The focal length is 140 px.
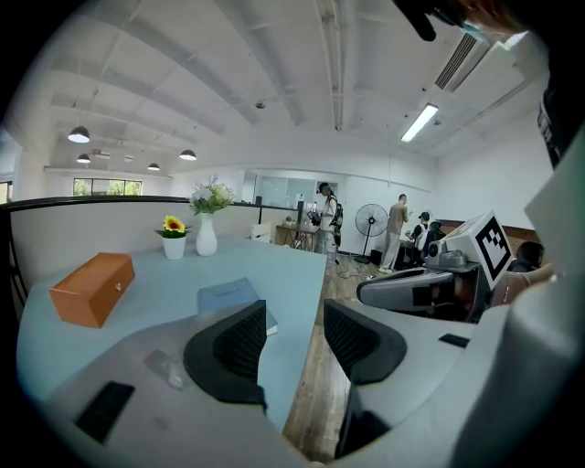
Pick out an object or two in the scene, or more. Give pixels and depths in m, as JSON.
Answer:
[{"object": "fan", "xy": [370, 220], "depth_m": 3.133}, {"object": "book", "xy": [228, 293], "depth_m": 0.345}]

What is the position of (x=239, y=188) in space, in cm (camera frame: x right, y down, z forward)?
(-185.0, -146.6, 426.9)

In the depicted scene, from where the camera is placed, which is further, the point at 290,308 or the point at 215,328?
the point at 290,308

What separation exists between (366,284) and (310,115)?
14.053 ft

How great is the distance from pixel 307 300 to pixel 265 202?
4.364 metres

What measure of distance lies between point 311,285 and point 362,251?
11.179 ft

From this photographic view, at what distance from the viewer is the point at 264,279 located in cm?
48.8

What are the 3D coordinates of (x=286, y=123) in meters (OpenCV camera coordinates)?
(-0.256, -3.309, 3.537)

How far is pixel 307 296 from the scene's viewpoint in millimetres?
420

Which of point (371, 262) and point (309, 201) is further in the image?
point (309, 201)

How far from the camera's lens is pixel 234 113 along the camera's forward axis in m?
2.969

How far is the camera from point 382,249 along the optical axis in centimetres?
320.6

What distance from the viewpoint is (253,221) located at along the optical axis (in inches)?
57.41

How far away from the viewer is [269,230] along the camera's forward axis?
1.499m

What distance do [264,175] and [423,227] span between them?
4.634 meters

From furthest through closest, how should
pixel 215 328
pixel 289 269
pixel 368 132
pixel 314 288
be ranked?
pixel 368 132 → pixel 289 269 → pixel 314 288 → pixel 215 328

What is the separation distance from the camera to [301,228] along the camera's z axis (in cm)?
223.1

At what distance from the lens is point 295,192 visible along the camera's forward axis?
4.151 metres
